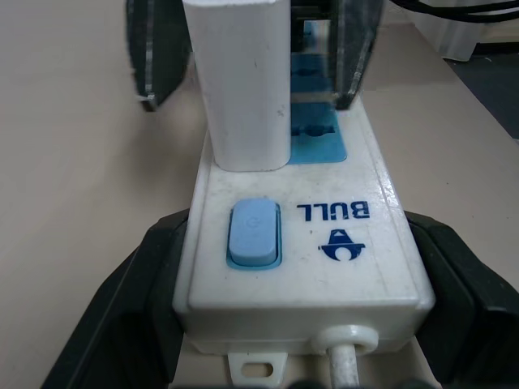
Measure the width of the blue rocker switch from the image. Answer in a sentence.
My estimate is 0.012 m.
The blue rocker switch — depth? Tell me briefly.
About 0.075 m.
